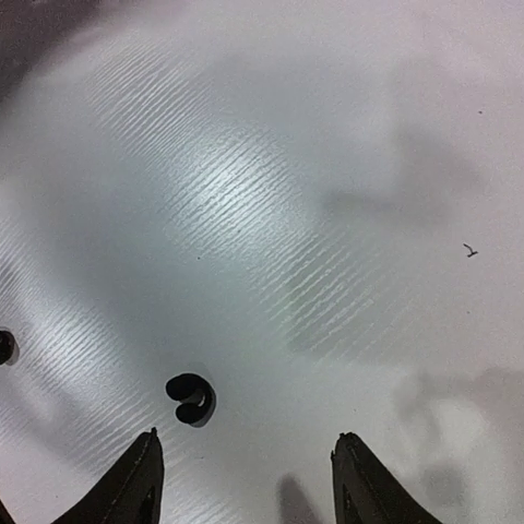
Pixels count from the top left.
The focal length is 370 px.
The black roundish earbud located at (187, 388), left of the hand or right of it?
Left.
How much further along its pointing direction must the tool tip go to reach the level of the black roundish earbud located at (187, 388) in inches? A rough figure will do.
3in.
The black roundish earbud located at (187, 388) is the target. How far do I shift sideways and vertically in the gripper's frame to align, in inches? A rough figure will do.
1in left / 2in down.
